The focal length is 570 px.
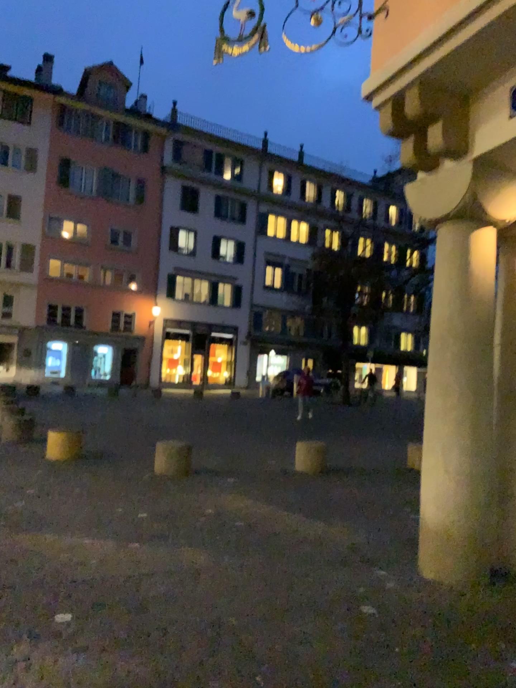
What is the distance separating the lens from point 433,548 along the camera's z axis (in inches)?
162

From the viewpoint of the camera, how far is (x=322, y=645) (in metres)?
2.93

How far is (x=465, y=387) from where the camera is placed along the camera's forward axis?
429 cm

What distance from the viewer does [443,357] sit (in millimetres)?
4320

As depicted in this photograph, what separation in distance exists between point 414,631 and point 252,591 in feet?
3.27

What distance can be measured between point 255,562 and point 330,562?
602mm

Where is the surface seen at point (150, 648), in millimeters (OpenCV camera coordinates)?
(-523, 1529, 2807)

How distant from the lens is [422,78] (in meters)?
3.84

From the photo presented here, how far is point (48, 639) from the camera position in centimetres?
285

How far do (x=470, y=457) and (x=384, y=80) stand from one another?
2.84 m

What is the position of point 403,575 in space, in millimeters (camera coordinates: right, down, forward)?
(1073, 1752, 4195)

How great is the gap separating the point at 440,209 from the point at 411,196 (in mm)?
294

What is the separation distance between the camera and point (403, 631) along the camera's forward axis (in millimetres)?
3172

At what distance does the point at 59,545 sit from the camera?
4.33 meters

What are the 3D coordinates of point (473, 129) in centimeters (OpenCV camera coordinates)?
(150, -144, 396)

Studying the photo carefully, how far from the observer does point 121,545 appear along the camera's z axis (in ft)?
14.4

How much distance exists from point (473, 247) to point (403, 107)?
1.17 meters
